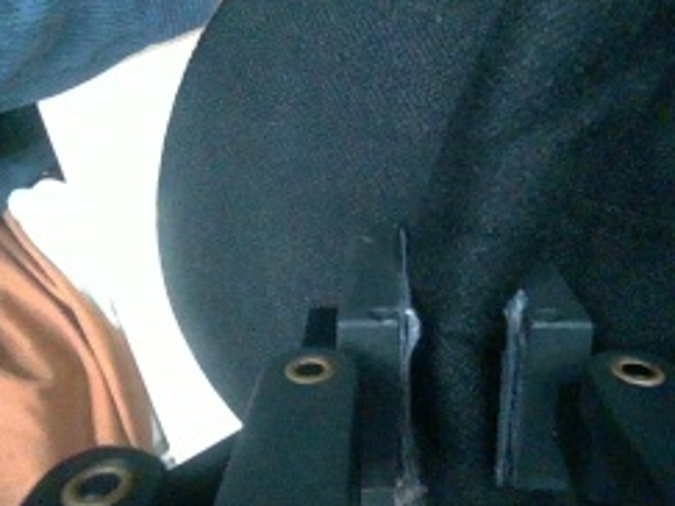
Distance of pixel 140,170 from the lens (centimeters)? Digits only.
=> 41.8
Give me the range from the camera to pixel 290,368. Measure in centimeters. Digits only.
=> 7.4
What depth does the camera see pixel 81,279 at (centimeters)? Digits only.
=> 45.1
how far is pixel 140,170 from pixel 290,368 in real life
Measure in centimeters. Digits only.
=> 37.4
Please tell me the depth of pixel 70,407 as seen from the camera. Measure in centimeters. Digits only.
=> 43.0
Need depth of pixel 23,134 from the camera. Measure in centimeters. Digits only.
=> 46.9
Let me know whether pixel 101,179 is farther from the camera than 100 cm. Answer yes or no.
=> no
